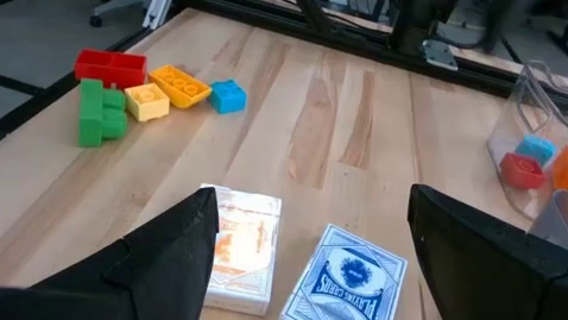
Of the spot at <557, 297> and the spot at <479, 227>, the shallower in depth is the spot at <557, 297>.
Of the spot at <447, 50> and the spot at <18, 22>, the one with the larger depth is the spot at <18, 22>.
Measured from the camera, the spot at <191, 46> is 524 millimetres away.
From where the picture was taken, the spot at <258, 2> is about 643 millimetres away.
Measured in 3D, the distance from the spot at <557, 297> to the spot at <176, 12> is 633 millimetres.
